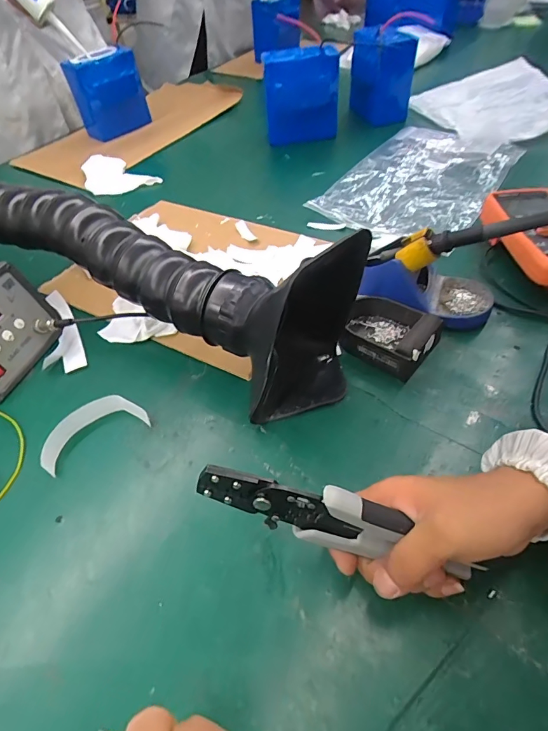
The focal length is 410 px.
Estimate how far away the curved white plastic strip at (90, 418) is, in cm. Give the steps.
Edge pixels: (40, 464), (144, 409)
Actual size ≈ 11.5 cm
Size in pixels = √((144 - 40)² + (464 - 409)²) = 118 px
Distance = focal length · actual size / size in pixels = 410 · 11.5 / 118 = 40.0 cm
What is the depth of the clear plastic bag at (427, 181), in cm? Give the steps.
Edge pixels: (304, 205), (523, 152)
Actual size ≈ 39.2 cm
Size in pixels = √((523 - 304)² + (205 - 152)²) = 225 px
Distance = focal length · actual size / size in pixels = 410 · 39.2 / 225 = 71.4 cm
